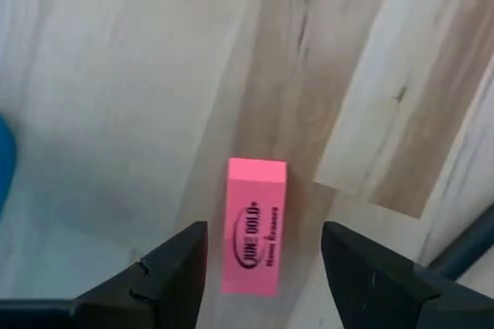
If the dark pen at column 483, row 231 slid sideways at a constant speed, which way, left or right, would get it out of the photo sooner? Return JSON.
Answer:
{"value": "right"}
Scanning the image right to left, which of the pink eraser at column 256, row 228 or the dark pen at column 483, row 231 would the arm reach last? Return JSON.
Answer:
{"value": "the pink eraser"}
